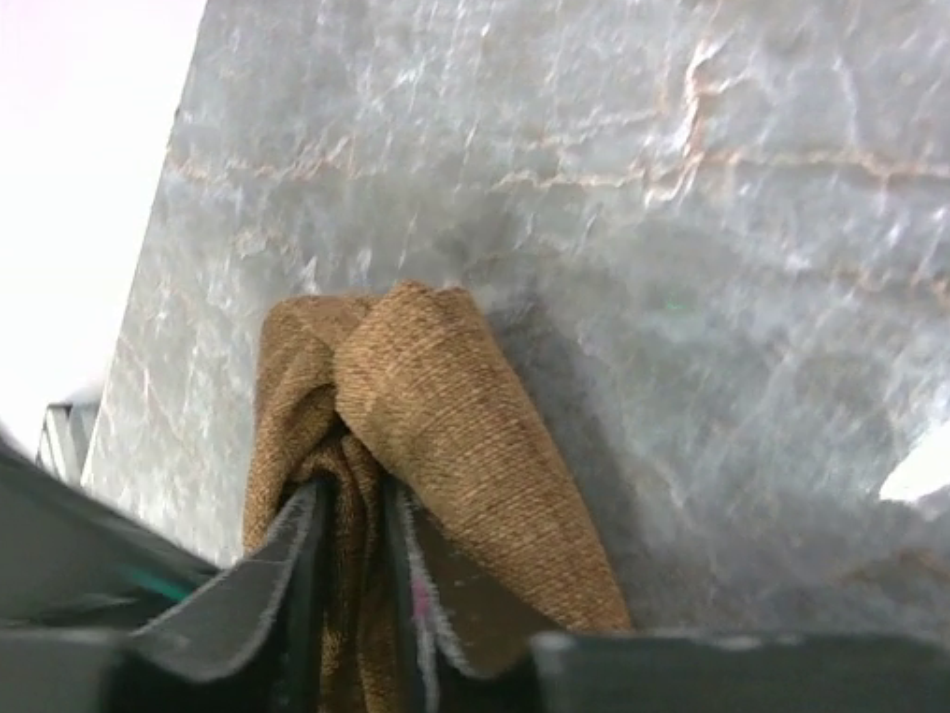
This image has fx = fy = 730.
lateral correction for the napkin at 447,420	1.5 cm to the right
